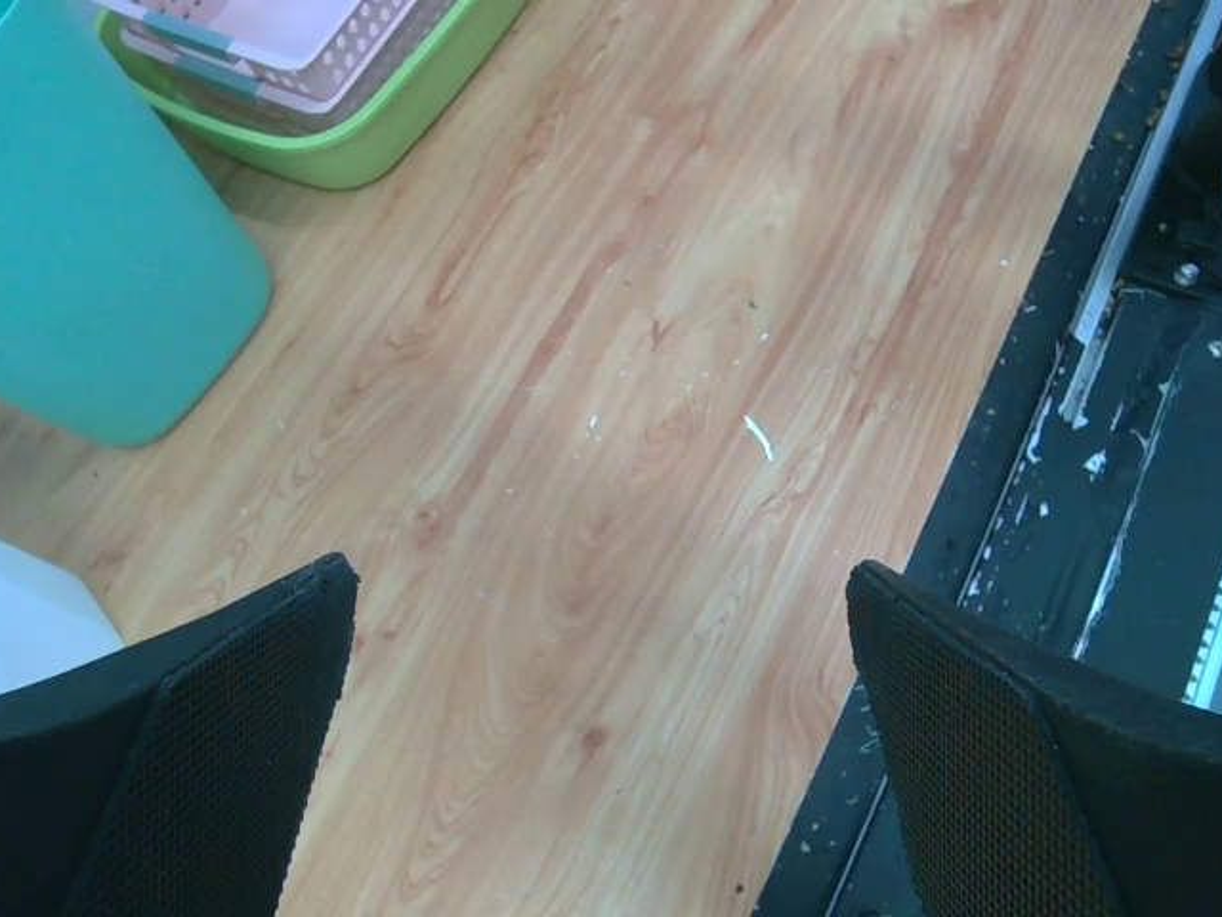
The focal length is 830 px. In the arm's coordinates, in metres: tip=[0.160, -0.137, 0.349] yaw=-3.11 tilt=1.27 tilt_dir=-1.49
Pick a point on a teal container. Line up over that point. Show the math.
Teal container: at (10, 234)
Where the gripper would land: (695, 733)
Offset right in the picture ≈ -0.326 m
Offset up in the picture ≈ 0.219 m
Picture right, in the arm's axes = (cos(yaw), sin(yaw)) = (cos(-3.11), sin(-3.11)) = (-1.000, -0.032)
Picture up, in the arm's axes = (-sin(yaw), cos(yaw)) = (0.032, -1.000)
Move = offset right · picture right + offset up · picture up = -0.326 · (-1.000, -0.032) + 0.219 · (0.032, -1.000) = (0.333, -0.209) m
Goal = tip + move = (0.160, -0.137) + (0.333, -0.209) = (0.493, -0.346) m
Length of the move = √(0.333² + (-0.209)²) = 0.393 m
Lined up to begin with (within 0.02 m)? 0.393 ≥ 0.02, so no
